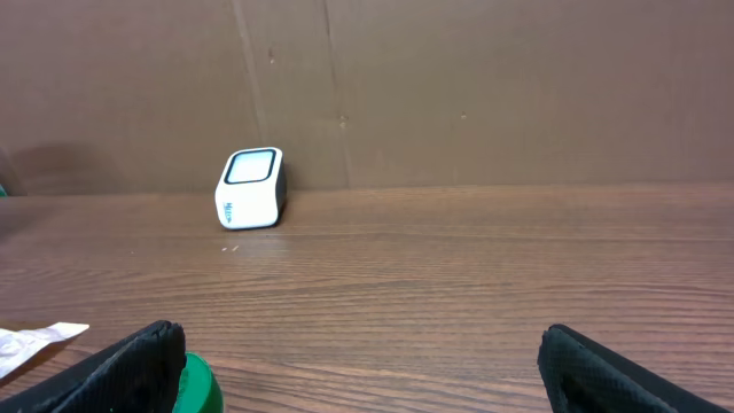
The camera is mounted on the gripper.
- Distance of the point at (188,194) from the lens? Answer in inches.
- 28.3 in
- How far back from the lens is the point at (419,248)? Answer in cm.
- 46.3 cm
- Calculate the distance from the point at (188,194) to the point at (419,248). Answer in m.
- 0.488 m
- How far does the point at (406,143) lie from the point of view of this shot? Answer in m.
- 0.603 m
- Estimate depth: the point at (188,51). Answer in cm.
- 61.0 cm
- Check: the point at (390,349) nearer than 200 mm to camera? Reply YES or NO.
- NO
